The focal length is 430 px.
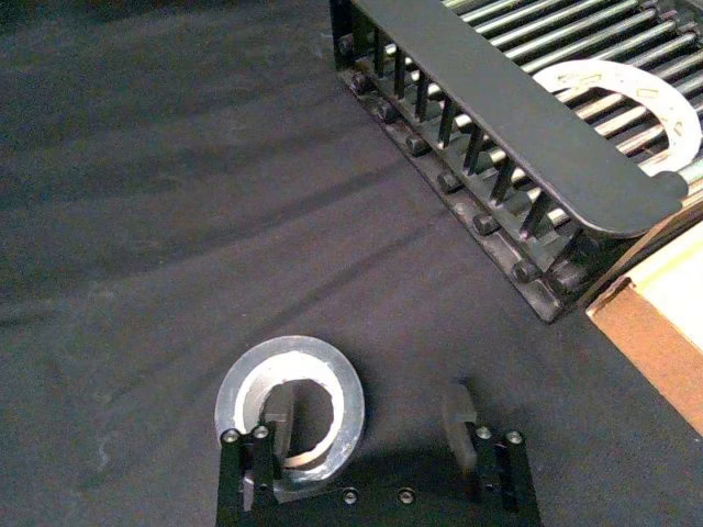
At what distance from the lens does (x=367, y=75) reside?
266mm

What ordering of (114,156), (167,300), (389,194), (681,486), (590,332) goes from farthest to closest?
(114,156) → (389,194) → (167,300) → (590,332) → (681,486)

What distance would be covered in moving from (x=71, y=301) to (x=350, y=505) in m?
0.188

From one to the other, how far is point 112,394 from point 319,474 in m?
0.106

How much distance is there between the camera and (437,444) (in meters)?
0.180

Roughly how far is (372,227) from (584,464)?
14.4 centimetres

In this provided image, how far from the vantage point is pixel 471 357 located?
0.197m

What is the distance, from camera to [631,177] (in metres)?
0.132

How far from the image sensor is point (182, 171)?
26.1 centimetres

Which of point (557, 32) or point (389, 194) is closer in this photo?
point (389, 194)

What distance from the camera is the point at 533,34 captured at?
0.294 metres

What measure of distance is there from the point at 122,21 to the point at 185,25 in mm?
55

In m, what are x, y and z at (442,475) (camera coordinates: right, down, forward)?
(0.036, 0.084, 0.174)

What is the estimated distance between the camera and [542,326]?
0.660ft

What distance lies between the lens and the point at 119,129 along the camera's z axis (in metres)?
0.283

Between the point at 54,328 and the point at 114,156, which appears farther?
the point at 114,156

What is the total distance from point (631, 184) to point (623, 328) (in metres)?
0.081

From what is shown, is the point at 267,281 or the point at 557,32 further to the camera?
the point at 557,32

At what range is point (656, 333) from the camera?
17.1 centimetres

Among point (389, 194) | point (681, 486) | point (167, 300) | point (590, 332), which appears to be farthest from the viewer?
point (389, 194)

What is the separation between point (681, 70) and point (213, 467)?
35.0 cm

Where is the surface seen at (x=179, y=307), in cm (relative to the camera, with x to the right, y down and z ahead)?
(-8.8, 1.9, 21.8)

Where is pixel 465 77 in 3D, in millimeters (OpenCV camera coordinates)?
(41, -72, 161)
